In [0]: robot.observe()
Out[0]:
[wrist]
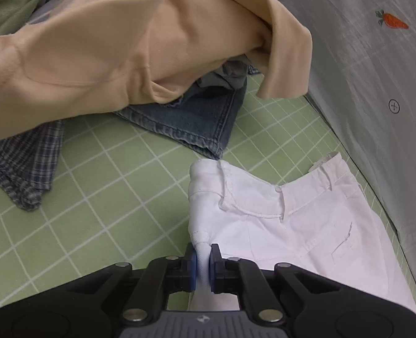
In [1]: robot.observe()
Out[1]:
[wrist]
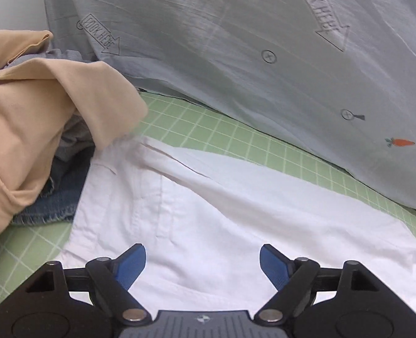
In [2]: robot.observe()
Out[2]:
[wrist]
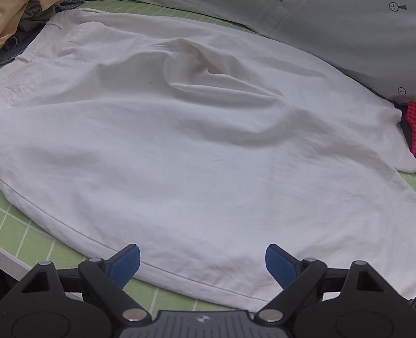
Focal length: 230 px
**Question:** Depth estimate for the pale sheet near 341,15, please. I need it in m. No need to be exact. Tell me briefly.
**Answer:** About 0.40 metres.

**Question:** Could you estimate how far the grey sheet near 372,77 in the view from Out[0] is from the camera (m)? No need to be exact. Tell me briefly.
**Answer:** Maybe 0.36 metres.

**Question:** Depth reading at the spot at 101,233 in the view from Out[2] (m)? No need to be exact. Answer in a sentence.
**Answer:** It's roughly 0.18 metres from the lens.

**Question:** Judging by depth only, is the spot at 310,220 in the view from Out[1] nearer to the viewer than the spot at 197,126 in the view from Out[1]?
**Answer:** Yes.

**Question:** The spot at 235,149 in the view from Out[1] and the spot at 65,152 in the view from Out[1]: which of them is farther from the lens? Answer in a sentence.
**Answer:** The more distant is the spot at 235,149 in the view from Out[1].

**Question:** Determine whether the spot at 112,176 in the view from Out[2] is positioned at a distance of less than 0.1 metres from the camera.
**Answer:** No.

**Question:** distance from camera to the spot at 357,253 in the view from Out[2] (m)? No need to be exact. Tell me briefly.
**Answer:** About 0.22 metres from the camera.

